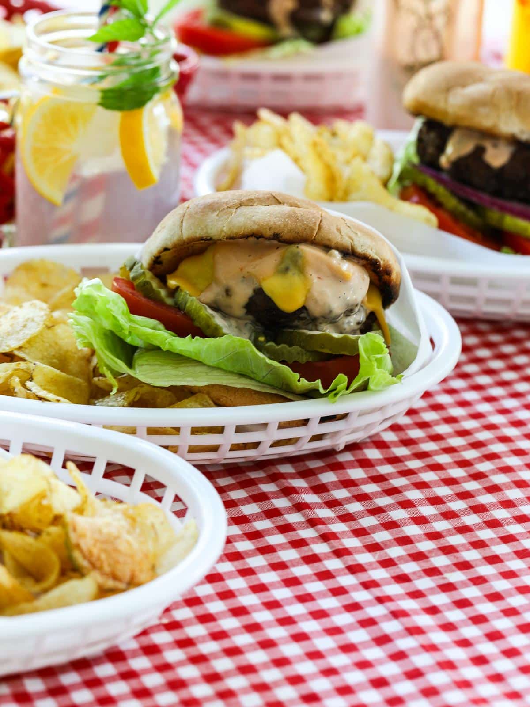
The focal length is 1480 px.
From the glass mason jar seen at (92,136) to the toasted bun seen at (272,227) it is 7 inches.
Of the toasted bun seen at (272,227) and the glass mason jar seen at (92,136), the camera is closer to the toasted bun.
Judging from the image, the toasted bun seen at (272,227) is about 4 inches long.
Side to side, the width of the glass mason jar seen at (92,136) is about 4 inches.
